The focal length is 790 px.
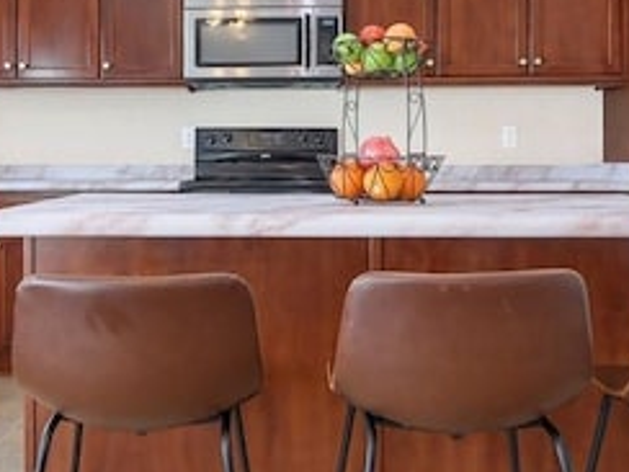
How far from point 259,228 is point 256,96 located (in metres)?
2.78

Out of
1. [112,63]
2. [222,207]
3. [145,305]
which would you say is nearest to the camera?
[145,305]

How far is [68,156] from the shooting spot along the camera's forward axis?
166 inches

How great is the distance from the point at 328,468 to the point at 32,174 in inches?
116

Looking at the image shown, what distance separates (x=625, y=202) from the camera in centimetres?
200

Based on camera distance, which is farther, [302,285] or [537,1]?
[537,1]

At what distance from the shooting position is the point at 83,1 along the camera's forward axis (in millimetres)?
3850

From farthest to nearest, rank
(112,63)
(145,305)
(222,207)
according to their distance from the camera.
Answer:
(112,63), (222,207), (145,305)

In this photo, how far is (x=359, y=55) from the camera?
189 cm

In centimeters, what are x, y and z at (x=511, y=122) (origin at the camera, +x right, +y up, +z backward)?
(103, 61, -426)

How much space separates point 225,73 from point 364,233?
2439mm

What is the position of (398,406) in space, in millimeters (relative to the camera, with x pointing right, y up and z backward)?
(135, -279, -1376)

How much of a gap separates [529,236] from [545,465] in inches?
23.4

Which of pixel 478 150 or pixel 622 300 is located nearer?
pixel 622 300

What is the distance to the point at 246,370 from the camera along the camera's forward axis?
1432 millimetres

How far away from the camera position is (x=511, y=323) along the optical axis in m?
1.34

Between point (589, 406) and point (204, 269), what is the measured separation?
90cm

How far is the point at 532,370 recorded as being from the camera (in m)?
1.37

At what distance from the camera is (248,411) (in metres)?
1.81

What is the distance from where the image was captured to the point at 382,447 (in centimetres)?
183

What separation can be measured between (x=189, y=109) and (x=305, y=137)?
645mm

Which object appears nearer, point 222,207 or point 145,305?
point 145,305

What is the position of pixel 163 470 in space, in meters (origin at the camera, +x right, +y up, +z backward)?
(-0.35, -0.52, -1.83)
